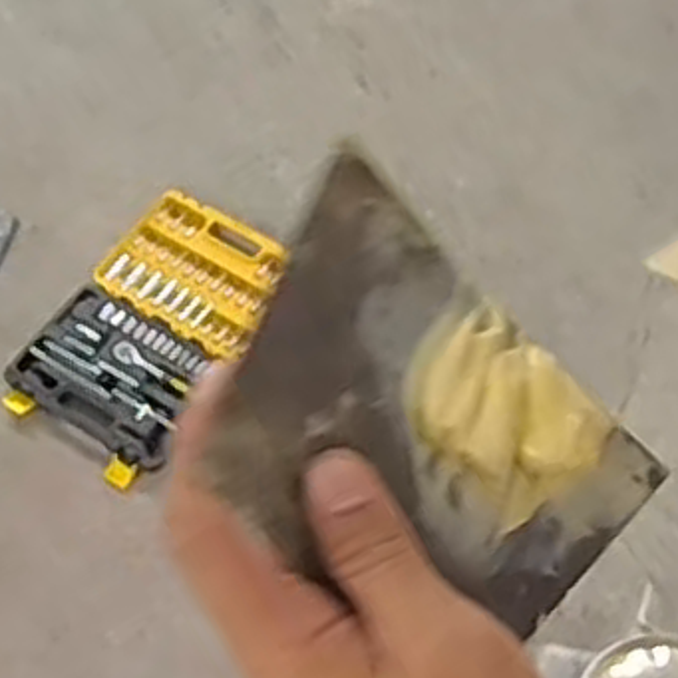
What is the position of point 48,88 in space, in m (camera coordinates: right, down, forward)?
(-0.473, -0.402, 2.191)

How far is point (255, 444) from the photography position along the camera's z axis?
32.0cm

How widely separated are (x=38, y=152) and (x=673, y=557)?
3.938 feet

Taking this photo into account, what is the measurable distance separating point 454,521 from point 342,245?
84mm

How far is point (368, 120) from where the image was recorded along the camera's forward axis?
2133mm

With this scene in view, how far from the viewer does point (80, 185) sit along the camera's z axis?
207.9 centimetres

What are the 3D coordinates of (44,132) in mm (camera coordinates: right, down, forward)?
(-471, -325, 2140)

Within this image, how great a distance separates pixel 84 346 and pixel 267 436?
1582 mm

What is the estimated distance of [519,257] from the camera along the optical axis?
2014 millimetres

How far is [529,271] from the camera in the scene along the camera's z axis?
2016 millimetres

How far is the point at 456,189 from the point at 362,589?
69.85 inches

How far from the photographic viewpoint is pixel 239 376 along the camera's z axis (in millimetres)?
318

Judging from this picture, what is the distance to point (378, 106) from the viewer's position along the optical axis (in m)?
2.150

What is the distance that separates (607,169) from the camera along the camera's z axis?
199.3cm

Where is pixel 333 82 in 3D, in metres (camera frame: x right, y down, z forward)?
(-0.005, -0.416, 2.158)

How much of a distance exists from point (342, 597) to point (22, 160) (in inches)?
74.33

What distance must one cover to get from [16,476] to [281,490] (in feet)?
4.850

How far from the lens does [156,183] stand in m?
2.077
